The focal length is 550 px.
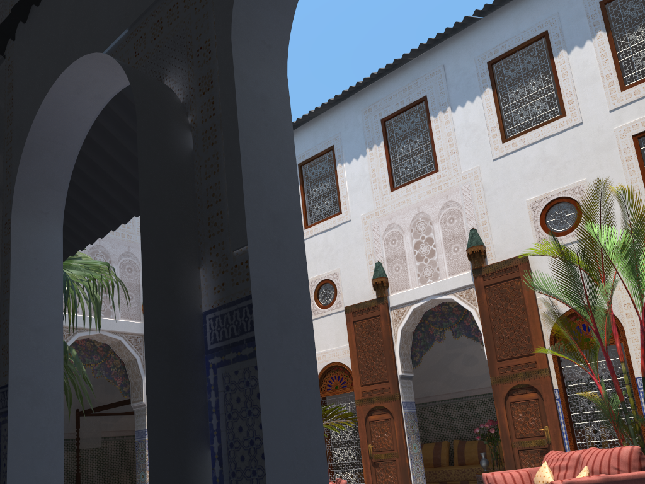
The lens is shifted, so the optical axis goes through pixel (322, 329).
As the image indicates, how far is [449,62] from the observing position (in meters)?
6.25

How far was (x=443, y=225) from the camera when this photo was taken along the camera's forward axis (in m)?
6.08

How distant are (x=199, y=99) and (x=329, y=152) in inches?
252

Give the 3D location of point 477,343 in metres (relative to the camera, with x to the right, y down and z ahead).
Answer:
(2.28, 0.21, 8.14)

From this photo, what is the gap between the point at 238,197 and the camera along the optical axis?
46.0 inches

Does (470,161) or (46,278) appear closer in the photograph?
(46,278)

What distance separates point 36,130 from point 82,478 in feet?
25.7

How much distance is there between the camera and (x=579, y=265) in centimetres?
399

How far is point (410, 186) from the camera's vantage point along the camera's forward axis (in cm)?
640

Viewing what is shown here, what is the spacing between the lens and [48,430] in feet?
5.06

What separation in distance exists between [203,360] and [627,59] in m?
7.91

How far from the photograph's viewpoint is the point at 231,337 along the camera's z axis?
45.2 inches

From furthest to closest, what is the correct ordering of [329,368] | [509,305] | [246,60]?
[329,368] → [509,305] → [246,60]

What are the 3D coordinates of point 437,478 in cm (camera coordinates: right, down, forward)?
(158, 205, 759)

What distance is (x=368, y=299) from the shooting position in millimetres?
6639

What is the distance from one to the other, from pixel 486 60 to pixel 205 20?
5.49m

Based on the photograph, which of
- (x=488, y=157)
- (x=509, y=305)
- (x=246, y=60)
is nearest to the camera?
(x=246, y=60)

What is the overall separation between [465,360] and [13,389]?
7.37 meters

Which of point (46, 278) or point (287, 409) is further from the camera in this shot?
point (46, 278)

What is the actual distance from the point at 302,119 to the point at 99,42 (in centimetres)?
631

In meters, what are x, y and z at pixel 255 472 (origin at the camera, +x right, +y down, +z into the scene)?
(-0.13, 0.28, 1.06)

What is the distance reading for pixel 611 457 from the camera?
352 cm

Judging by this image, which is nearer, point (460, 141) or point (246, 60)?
point (246, 60)
